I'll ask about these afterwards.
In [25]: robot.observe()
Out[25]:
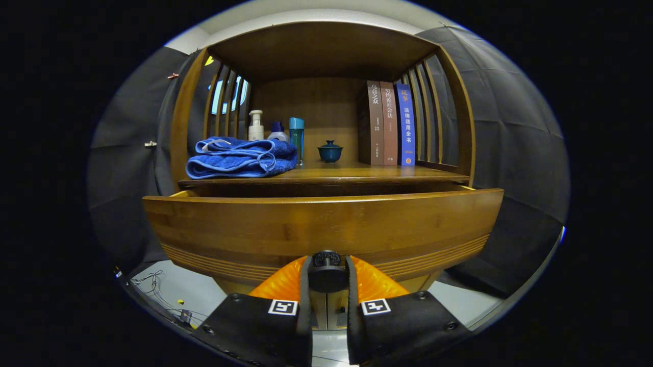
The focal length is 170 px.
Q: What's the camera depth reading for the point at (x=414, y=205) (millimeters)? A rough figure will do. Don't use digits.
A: one hundred fifty-two millimetres
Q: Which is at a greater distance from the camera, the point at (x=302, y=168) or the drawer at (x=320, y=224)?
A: the point at (x=302, y=168)
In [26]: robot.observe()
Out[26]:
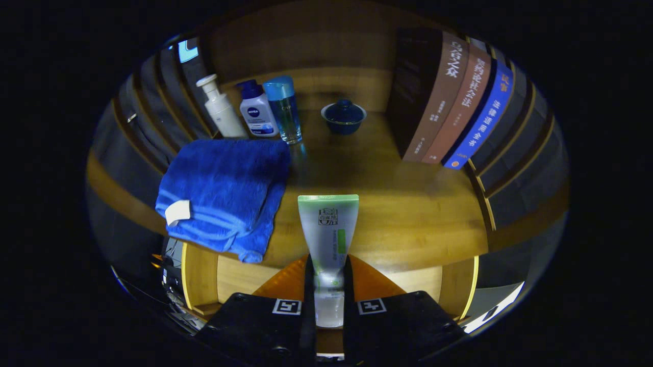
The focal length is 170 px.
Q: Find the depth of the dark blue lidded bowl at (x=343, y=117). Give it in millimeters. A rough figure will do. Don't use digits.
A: two hundred forty millimetres
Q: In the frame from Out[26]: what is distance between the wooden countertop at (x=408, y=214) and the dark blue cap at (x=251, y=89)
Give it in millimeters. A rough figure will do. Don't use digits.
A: three hundred nine millimetres
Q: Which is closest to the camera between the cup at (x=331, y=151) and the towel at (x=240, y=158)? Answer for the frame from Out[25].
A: the towel
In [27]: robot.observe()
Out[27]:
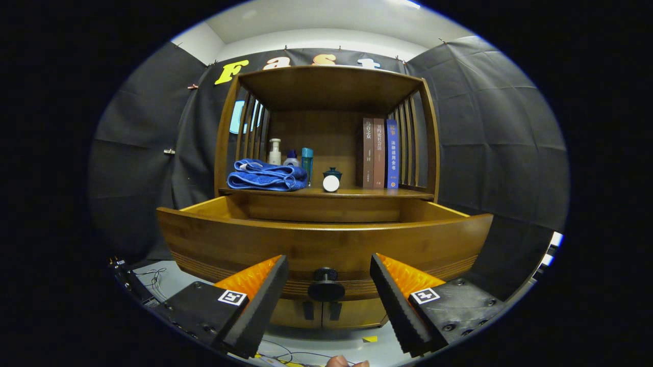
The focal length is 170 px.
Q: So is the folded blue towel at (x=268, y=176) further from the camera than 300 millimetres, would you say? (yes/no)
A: yes
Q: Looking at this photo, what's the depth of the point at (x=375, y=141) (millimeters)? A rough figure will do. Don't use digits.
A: five hundred nine millimetres
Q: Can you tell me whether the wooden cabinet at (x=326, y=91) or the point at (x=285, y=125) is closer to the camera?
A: the wooden cabinet at (x=326, y=91)
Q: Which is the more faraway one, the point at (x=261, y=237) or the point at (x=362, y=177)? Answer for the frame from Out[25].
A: the point at (x=362, y=177)
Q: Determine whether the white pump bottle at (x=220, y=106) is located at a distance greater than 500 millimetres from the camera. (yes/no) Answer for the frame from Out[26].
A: no
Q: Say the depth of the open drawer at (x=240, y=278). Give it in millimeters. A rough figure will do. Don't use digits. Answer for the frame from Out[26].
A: two hundred fifty-nine millimetres
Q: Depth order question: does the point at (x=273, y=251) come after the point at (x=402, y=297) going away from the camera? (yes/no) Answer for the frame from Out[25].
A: yes
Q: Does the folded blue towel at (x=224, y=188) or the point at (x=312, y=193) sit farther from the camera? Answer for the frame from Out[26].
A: the point at (x=312, y=193)
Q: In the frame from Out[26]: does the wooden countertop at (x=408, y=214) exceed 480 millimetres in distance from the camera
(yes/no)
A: no
